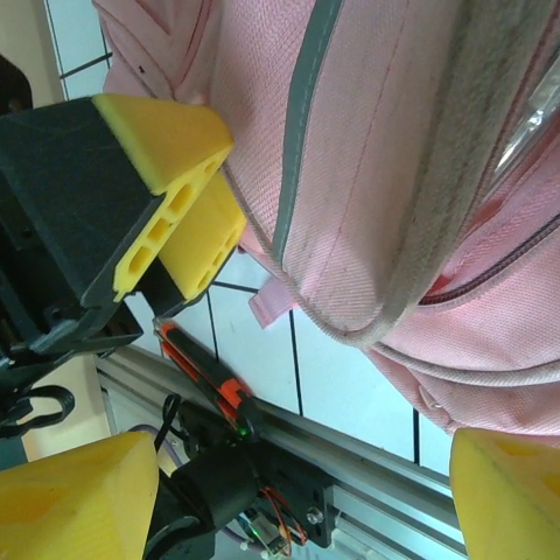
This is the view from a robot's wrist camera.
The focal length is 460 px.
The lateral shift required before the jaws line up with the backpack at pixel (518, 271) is 58 mm right.
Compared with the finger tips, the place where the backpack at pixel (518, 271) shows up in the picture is higher.
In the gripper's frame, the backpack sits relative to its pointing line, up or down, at 21 mm up.
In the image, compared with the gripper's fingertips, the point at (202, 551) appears lower.
